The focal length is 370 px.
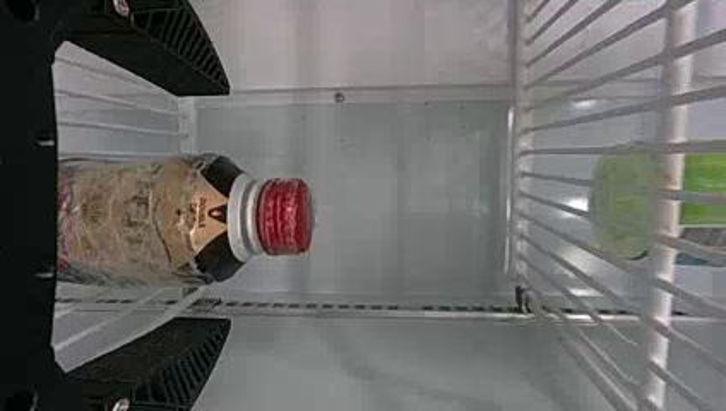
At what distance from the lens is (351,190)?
0.347 meters

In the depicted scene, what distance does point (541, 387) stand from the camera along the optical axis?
207 millimetres

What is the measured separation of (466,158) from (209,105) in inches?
9.56

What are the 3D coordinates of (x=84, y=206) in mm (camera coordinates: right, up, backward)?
(-122, -1, -158)

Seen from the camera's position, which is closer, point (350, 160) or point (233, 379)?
point (233, 379)

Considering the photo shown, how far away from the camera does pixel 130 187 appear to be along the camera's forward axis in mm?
158

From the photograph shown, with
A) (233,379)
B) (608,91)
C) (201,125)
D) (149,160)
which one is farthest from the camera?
(201,125)

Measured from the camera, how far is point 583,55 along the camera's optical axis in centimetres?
20.1

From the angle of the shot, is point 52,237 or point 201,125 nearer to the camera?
point 52,237

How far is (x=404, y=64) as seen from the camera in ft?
1.035

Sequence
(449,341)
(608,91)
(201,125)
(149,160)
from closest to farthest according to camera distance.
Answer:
(149,160)
(449,341)
(608,91)
(201,125)

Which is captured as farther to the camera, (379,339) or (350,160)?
(350,160)

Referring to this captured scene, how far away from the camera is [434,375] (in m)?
0.221

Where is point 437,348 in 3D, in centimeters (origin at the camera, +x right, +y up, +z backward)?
(4.7, -9.9, -25.3)

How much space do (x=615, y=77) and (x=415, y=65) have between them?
0.171 meters

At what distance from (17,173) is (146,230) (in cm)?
9.1

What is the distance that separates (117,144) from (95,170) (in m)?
0.151

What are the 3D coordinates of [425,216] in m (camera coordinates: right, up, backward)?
(0.052, -0.012, -0.342)

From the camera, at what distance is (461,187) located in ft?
1.101

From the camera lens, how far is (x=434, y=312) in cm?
29.8

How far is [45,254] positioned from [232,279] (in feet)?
1.033

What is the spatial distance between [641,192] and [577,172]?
0.162 metres

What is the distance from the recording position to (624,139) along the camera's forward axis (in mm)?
318
